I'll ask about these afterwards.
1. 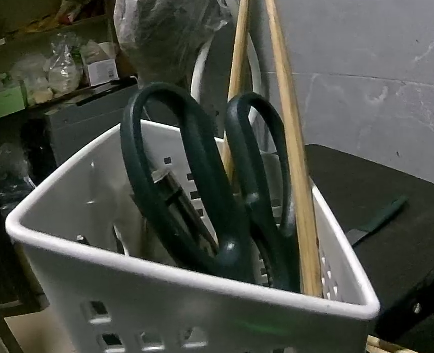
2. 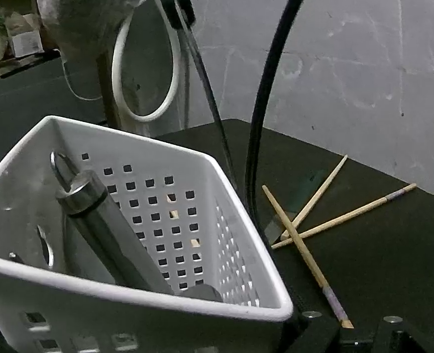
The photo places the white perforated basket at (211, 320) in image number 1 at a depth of 74 mm.
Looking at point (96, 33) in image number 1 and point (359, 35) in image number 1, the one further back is point (96, 33) in image number 1.
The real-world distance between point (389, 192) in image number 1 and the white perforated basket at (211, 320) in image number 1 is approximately 470 mm.
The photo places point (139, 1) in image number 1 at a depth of 622 mm.
